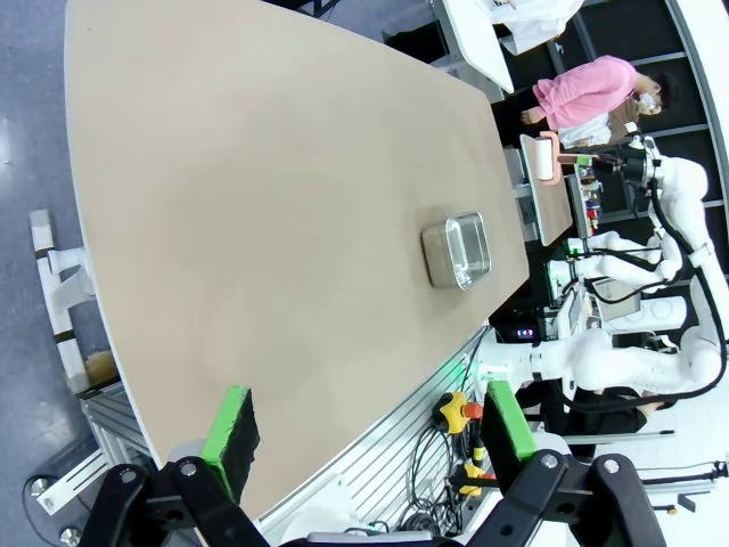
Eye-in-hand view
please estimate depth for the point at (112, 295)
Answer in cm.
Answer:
It's about 30cm away.
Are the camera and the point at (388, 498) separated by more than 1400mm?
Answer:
No.
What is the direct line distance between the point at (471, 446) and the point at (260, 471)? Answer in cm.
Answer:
They're about 83cm apart.
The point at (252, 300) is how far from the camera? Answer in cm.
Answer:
Around 41cm.
